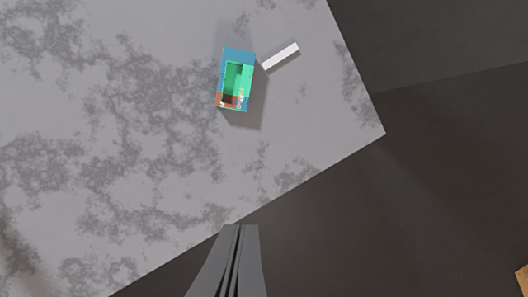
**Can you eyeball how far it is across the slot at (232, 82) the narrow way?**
1 inch

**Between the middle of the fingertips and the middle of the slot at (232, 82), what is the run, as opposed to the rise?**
4 inches

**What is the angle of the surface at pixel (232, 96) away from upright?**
90 degrees

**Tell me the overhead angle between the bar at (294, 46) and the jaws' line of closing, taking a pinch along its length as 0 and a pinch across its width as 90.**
34 degrees

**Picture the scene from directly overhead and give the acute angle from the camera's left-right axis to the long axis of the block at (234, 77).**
80 degrees

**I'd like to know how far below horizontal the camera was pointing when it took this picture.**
80 degrees

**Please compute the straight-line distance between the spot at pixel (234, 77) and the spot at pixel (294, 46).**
5 inches

